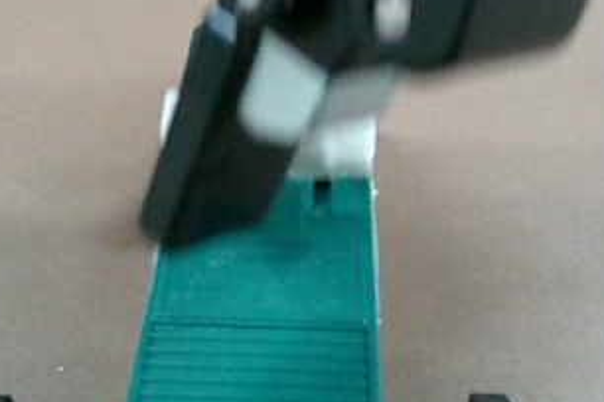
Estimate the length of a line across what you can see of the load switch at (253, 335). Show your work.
Actual size ~ 4.2 cm
Edges: (139, 335), (379, 335)
Size in the image = 379 - 139 = 240 px
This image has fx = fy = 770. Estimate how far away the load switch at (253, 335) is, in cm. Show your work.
Depth = focal length * actual size / size in the image = 770 * 4.2 / 240 = 13.5 cm
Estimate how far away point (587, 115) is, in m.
0.233
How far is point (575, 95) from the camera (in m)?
0.241
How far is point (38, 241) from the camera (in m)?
0.193
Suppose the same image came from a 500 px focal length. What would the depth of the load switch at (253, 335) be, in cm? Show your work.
Depth = focal length * actual size / size in the image = 500 * 4.2 / 240 = 8.8 cm
